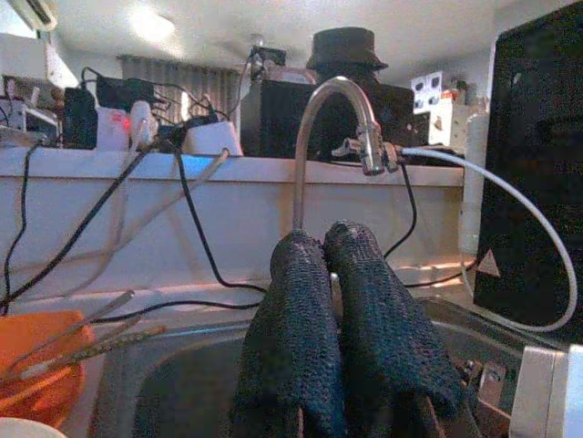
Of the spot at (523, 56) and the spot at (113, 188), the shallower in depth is the spot at (113, 188).
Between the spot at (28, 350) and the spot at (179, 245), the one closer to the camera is the spot at (28, 350).
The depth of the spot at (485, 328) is 21.9 inches.
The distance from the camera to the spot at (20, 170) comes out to 17.0 inches.
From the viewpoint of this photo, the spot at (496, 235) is 23.6 inches away.
